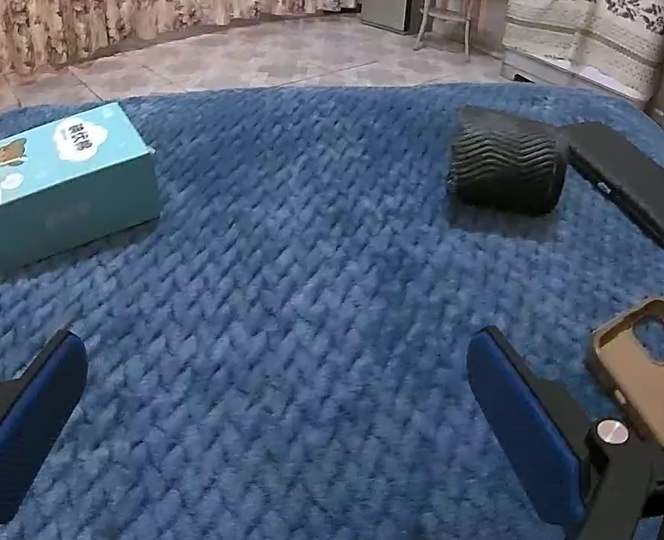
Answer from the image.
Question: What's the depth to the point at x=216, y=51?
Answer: Close to 202.1 cm.

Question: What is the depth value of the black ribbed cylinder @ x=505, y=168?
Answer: I'd say 26.0 cm.

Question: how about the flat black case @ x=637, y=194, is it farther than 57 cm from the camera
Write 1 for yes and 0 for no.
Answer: 0

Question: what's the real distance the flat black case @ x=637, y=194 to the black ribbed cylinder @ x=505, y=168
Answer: It's about 13.3 cm.

